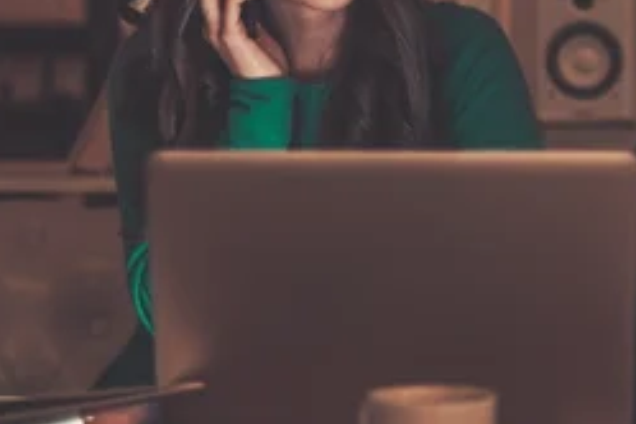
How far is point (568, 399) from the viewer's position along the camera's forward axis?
1647 mm

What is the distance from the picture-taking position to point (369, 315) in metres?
1.62

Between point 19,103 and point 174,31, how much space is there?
397cm

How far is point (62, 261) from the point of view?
2.99 metres

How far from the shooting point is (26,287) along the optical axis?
2.98 meters

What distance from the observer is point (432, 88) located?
257cm

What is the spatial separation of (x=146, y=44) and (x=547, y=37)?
125cm

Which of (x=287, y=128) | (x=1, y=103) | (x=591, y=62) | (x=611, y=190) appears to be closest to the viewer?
(x=611, y=190)

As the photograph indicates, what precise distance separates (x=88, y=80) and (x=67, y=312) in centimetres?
368

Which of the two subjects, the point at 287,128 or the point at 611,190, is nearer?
the point at 611,190

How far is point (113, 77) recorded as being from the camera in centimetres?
261

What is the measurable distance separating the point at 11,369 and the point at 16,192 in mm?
741

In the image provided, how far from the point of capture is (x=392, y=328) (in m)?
1.62

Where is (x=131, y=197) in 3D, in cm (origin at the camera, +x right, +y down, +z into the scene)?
(-22, -2, 248)

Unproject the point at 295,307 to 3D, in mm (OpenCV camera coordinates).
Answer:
(-18, 74, 1619)

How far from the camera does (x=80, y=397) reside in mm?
1716

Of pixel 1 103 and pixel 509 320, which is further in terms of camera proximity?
pixel 1 103

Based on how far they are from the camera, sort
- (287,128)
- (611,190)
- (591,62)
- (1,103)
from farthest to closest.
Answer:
1. (1,103)
2. (591,62)
3. (287,128)
4. (611,190)

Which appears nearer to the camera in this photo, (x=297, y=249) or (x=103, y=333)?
(x=297, y=249)

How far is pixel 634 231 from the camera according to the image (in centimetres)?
160

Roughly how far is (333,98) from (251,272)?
963 millimetres

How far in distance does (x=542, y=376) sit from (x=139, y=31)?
120 centimetres

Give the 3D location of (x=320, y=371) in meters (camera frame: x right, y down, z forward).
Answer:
(0.00, 0.12, 1.64)
